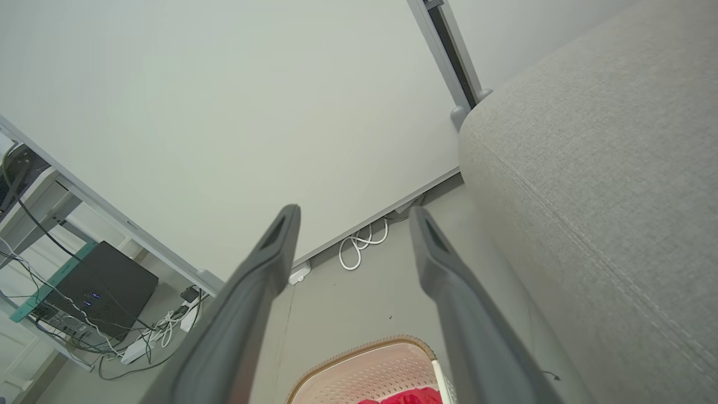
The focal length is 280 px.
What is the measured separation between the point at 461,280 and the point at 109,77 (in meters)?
0.843

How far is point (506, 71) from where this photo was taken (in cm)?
65.6

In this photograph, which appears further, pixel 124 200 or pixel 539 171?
pixel 124 200

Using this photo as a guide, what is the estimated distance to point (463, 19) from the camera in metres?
0.590

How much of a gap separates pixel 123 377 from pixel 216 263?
0.914 m

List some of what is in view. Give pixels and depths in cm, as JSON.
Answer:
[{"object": "basket", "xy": [364, 373], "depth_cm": 47.8}]

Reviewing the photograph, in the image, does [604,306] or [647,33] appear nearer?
[604,306]

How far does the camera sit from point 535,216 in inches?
10.05

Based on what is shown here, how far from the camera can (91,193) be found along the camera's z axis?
740 millimetres

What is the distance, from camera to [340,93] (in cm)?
65.6

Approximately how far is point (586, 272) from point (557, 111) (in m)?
0.179

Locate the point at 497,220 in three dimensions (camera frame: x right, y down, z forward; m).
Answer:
(0.180, 0.026, 0.348)

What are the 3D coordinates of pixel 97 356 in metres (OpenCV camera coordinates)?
(-1.544, 0.929, 1.532)

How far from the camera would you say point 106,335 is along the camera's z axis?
4.792 ft

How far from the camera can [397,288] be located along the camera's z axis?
0.700 meters

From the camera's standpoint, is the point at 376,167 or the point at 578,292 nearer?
the point at 578,292

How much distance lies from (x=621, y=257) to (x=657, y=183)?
0.059 m

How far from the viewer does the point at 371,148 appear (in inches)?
28.94
